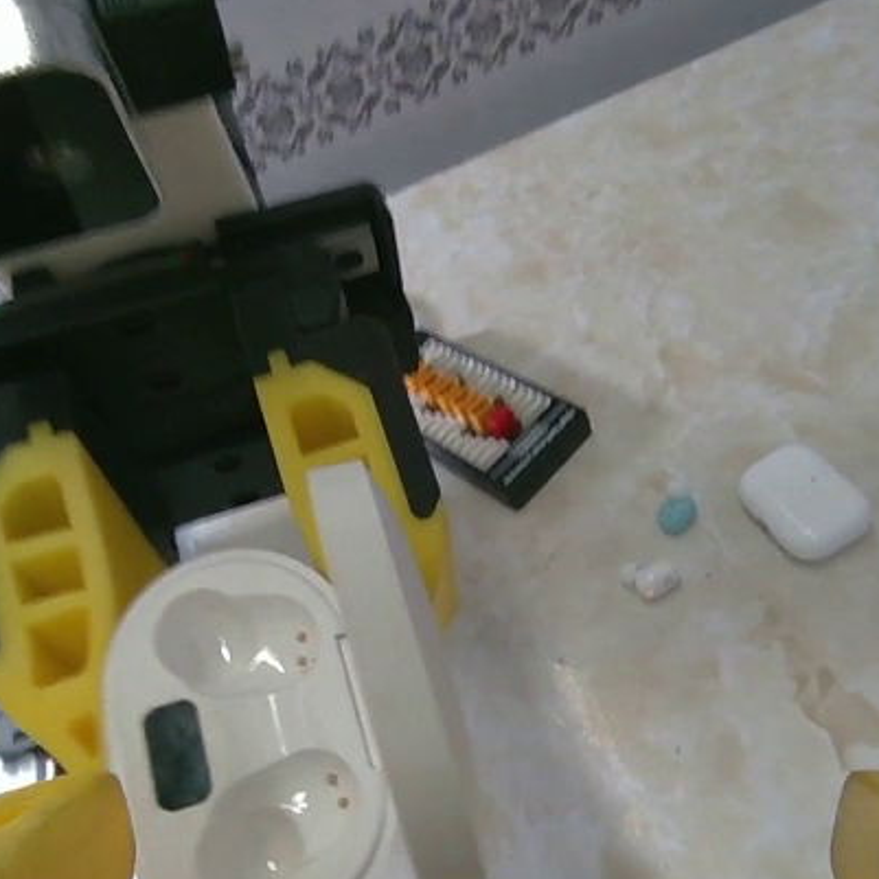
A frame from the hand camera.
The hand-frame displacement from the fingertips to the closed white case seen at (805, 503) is 15 cm to the right, 11 cm down and 29 cm forward.
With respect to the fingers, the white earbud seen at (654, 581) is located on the right.
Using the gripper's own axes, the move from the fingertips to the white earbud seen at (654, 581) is 8 cm to the right, 15 cm down and 28 cm forward.
